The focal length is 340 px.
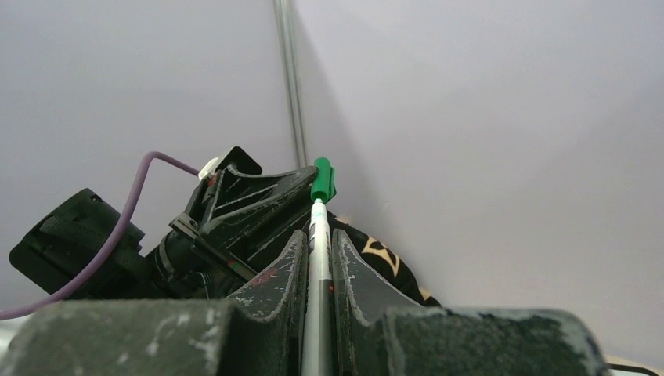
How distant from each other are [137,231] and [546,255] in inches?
28.20

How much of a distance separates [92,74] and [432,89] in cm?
66.6

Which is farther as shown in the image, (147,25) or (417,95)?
(417,95)

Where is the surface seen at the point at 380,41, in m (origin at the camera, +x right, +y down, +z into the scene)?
(0.115, -0.352, 0.797)

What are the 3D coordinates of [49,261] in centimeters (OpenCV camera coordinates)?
(-20.6, 5.2, 24.4)

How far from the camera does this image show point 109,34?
2.001ft

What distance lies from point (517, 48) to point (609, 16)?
0.135 metres

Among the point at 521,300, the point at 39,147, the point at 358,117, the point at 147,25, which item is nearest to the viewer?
the point at 39,147

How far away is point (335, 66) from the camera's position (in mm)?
891

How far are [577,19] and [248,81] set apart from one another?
691mm

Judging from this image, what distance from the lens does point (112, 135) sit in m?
0.621

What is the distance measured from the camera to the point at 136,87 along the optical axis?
2.135 feet

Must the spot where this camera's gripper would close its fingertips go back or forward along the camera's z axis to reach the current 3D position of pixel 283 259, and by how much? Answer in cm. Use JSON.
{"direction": "back", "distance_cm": 4.4}

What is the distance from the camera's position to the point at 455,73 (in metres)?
0.707

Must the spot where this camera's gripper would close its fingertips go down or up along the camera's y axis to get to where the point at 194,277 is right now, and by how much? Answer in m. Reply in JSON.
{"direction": "down", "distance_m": 0.048}

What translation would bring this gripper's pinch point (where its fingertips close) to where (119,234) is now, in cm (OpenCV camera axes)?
(-15.6, 1.3, 10.4)

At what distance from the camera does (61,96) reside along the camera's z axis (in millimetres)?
561

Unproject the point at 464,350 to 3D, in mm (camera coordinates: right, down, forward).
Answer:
(13, 15, 32)

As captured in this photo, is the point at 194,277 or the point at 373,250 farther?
the point at 373,250

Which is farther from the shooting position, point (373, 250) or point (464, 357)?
point (373, 250)

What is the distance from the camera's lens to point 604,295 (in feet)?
2.054

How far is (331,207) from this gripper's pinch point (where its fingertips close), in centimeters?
85.8

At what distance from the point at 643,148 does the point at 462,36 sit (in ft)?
1.219

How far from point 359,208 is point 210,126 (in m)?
0.441

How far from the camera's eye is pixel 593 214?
61.1 cm

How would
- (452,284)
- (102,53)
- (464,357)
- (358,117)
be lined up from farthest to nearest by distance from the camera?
(358,117)
(452,284)
(102,53)
(464,357)

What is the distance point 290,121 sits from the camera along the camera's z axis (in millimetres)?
984
